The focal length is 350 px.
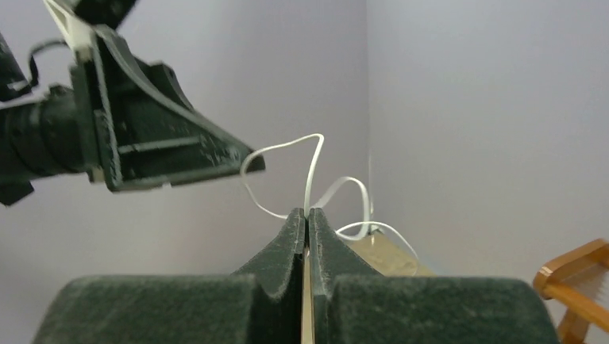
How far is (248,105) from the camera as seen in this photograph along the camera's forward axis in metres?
0.721

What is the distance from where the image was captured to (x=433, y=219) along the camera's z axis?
743 mm

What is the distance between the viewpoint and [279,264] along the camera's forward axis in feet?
0.277

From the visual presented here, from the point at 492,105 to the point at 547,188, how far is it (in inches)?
6.00

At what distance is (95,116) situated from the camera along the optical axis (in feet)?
0.694

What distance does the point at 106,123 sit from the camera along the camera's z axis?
0.687 ft

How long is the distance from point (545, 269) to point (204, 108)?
0.602m

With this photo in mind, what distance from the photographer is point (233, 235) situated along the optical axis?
80.5cm

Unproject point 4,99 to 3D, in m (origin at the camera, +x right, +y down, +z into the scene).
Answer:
(-0.205, -0.050, 0.238)

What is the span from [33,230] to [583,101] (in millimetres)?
886

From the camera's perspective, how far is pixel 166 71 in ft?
0.903

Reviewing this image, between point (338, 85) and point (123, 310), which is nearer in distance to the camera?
point (123, 310)

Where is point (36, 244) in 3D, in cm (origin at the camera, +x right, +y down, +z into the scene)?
(-48.9, 13.3, 62.9)

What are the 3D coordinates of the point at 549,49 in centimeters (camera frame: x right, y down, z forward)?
(32.8, -16.4, 45.3)

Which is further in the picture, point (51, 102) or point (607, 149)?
point (607, 149)

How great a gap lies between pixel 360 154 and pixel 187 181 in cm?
71.2

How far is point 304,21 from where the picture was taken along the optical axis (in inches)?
28.20

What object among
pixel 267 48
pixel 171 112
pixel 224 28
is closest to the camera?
pixel 171 112

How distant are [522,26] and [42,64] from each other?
732mm

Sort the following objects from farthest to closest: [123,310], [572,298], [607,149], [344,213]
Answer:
[344,213] > [607,149] > [572,298] > [123,310]

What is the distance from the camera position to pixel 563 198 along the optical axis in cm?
48.2

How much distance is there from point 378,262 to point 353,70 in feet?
1.511
